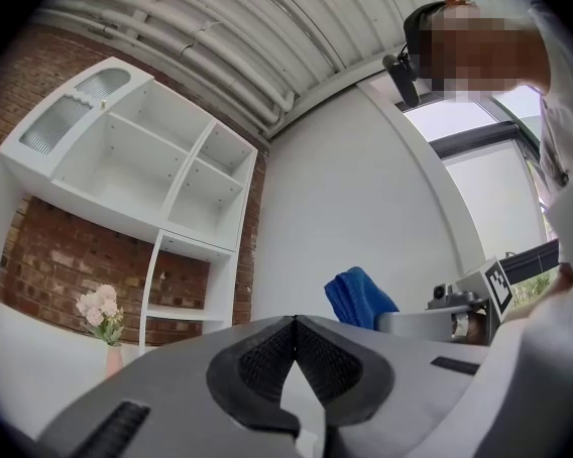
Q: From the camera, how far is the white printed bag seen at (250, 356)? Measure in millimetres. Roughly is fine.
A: not in view
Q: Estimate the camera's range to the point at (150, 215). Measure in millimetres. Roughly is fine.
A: 388 millimeters
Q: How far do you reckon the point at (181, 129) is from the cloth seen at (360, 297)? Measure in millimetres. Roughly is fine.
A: 1064 millimeters
